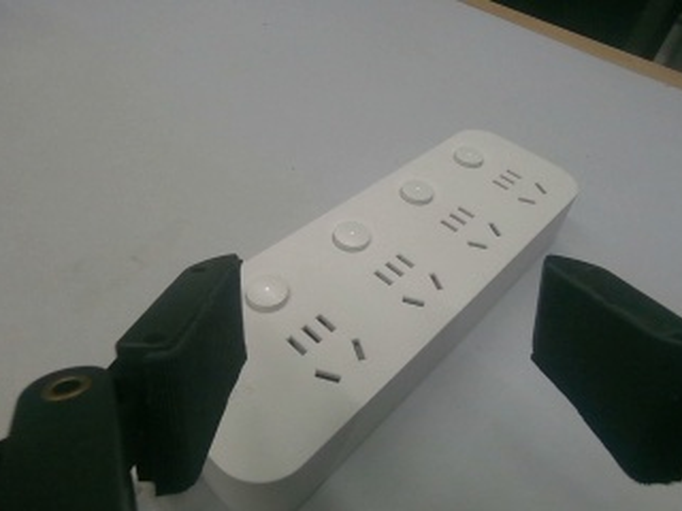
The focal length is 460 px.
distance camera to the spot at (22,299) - 18.2 cm.
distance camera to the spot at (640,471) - 7.2 cm.
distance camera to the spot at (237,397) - 13.2 cm.
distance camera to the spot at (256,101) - 30.3 cm.
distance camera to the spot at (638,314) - 7.4 cm.
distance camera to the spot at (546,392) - 18.0 cm.
